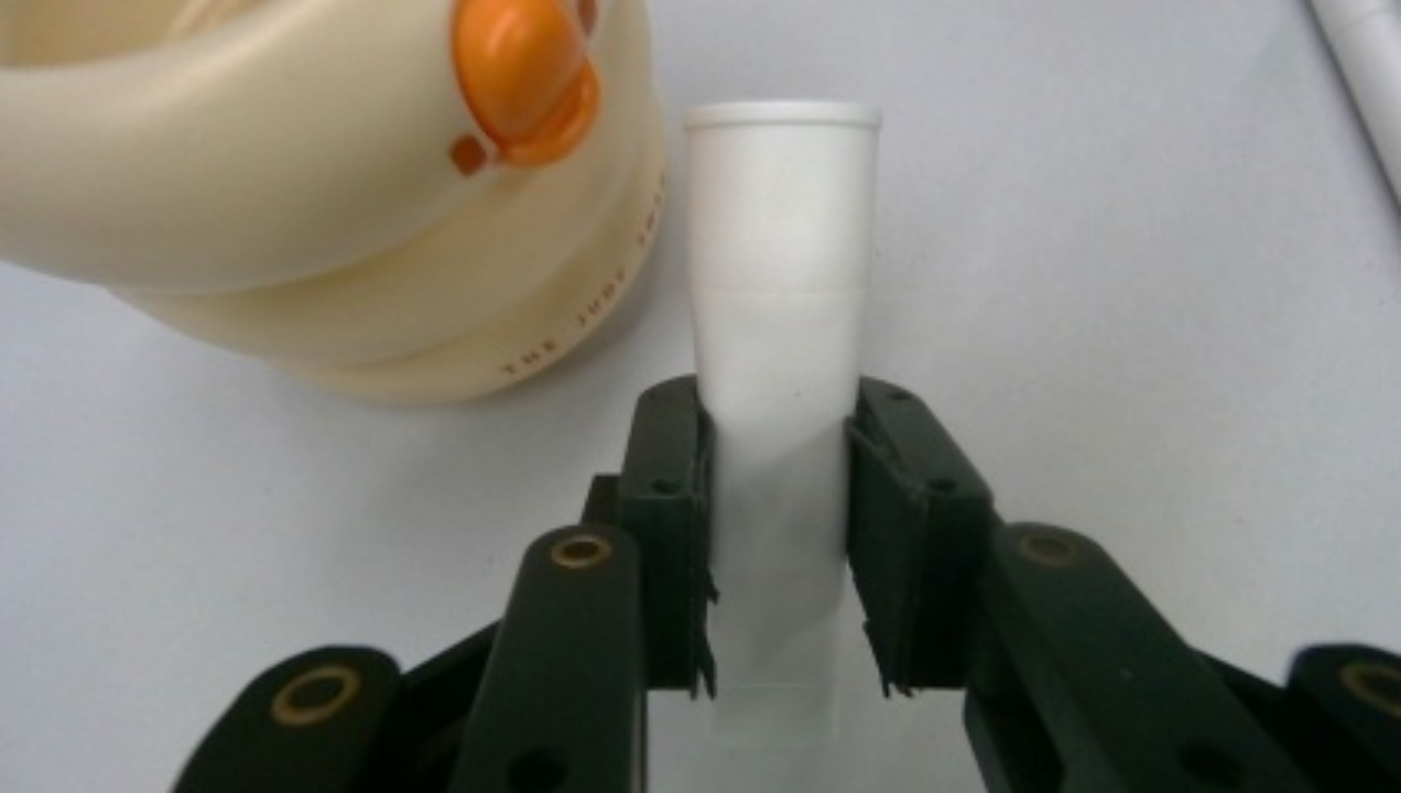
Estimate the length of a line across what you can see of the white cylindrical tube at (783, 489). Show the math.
True size ≈ 8.1 cm
Endpoints: (783, 104), (783, 741)
Apparent size = 741 − 104 = 637 px
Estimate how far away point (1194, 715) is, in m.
0.051
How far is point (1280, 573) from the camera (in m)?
0.147
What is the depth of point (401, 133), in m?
0.074
